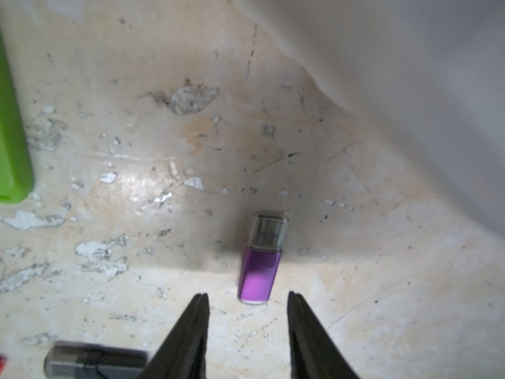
How far forward of the tool tip is the purple drive, along the tool axis? [inches] Digits only.

0.5

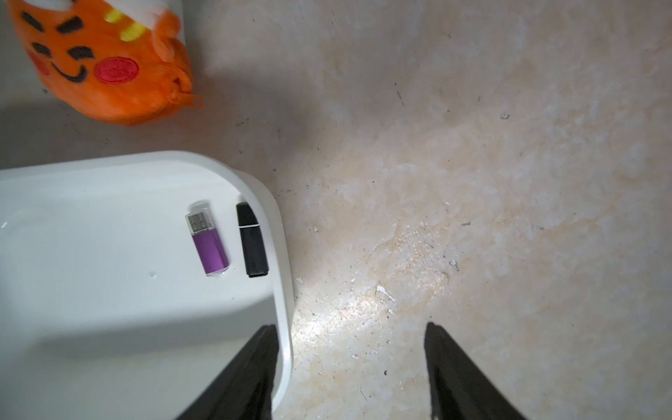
How far forward of the tool tip is the purple drive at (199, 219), along the tool axis? [inches] Digits only.

3.9

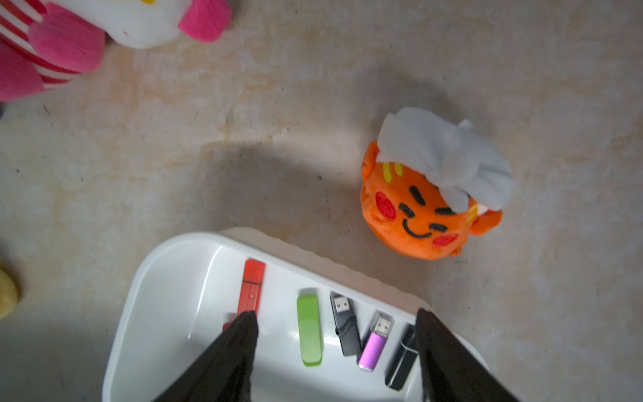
How far forward of the tool tip is the purple drive, along the tool axis? [inches] Digits only.

2.6

